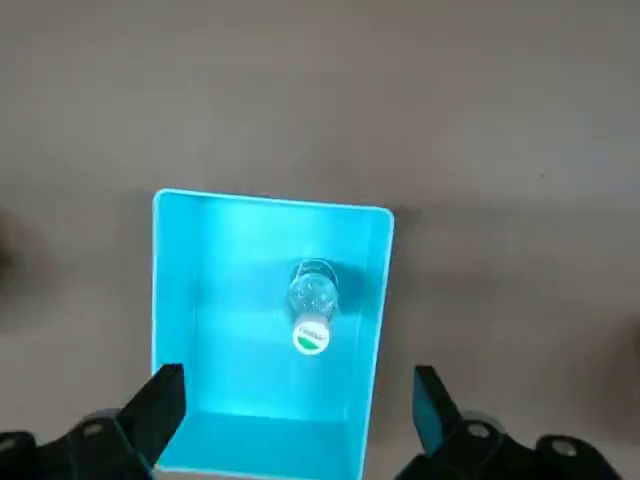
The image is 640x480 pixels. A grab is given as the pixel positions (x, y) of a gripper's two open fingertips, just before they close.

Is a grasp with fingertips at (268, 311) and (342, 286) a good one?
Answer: No

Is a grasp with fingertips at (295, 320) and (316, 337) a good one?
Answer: No

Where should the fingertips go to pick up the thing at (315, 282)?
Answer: [[284, 312], [340, 318]]

